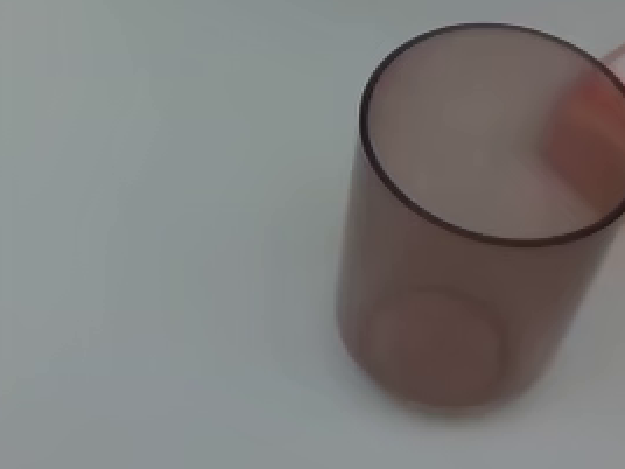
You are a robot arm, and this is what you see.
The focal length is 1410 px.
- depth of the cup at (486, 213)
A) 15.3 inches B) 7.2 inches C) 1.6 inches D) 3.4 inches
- A
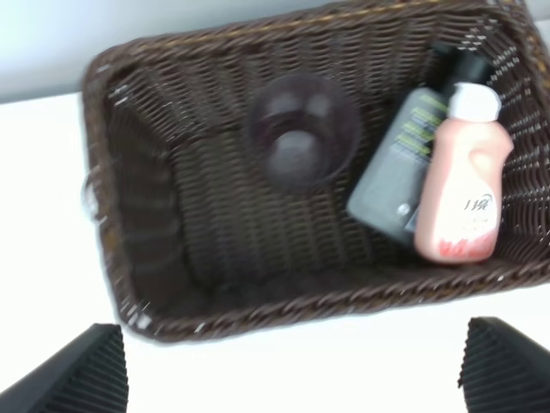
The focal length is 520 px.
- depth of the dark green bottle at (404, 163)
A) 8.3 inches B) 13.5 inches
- B
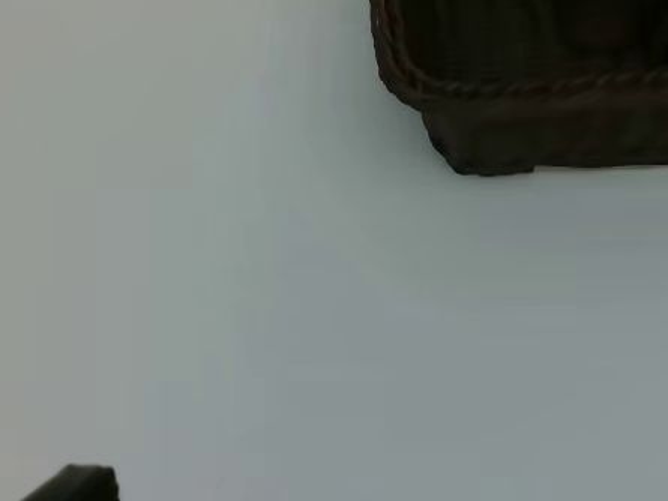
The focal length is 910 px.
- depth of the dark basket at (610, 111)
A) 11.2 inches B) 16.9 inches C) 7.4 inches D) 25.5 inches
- B
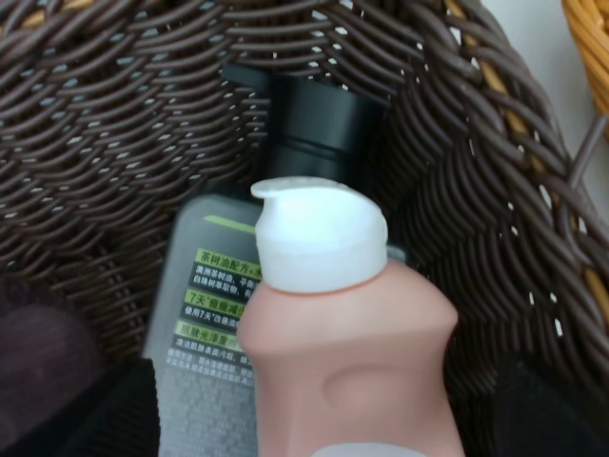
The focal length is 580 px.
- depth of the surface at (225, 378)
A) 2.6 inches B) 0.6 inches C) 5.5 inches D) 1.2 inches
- C
